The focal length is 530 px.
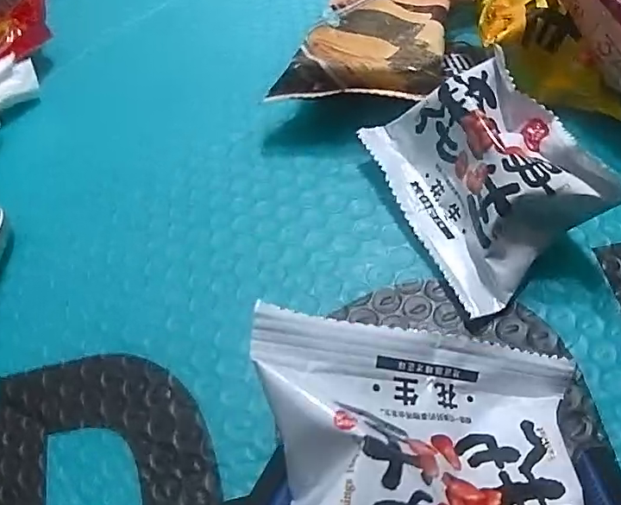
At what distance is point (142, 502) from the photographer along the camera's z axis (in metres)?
0.123

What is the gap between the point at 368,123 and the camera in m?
0.193

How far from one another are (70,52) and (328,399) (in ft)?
0.910

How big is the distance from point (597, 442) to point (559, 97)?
0.429 feet

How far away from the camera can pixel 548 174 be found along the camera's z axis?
5.12 inches

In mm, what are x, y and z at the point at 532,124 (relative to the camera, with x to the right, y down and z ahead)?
(62, -38, 140)

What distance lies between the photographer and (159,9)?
0.283 meters

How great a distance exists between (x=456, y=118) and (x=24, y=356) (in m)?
0.155

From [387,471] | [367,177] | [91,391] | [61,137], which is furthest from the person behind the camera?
[61,137]

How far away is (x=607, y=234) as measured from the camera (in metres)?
0.149

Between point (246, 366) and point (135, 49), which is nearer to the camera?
point (246, 366)

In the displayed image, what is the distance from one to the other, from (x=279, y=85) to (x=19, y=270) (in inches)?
4.61

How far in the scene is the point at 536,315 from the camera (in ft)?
0.448

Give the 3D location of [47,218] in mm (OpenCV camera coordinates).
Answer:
(-105, -16, 192)

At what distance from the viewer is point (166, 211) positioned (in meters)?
0.182

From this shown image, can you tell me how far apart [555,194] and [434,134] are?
4.4 centimetres

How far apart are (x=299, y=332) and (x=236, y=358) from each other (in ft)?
0.167

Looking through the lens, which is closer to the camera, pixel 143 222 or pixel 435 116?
pixel 435 116

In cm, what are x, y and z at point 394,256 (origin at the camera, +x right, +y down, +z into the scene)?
(2.5, 0.1, 15.6)

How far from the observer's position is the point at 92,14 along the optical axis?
0.985 feet

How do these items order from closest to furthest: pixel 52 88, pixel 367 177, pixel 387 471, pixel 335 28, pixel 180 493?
pixel 387 471, pixel 180 493, pixel 367 177, pixel 335 28, pixel 52 88

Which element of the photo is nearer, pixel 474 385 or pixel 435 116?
pixel 474 385

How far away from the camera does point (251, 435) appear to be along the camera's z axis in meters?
0.130
